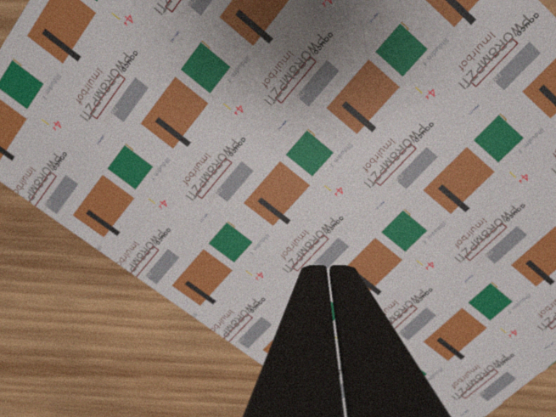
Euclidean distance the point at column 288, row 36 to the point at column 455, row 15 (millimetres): 68
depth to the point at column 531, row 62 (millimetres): 233
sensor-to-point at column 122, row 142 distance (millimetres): 256
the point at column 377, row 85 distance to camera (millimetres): 240
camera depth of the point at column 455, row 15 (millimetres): 228
